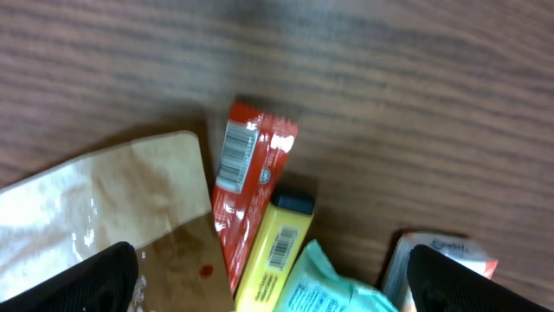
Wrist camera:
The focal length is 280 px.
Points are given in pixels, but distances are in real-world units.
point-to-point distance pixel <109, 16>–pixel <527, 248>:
27.1 centimeters
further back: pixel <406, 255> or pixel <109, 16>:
pixel <406, 255>
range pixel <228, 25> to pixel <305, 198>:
9.1 centimeters
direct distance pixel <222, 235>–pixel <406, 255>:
10.3 centimeters
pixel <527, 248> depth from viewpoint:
18.1 centimeters
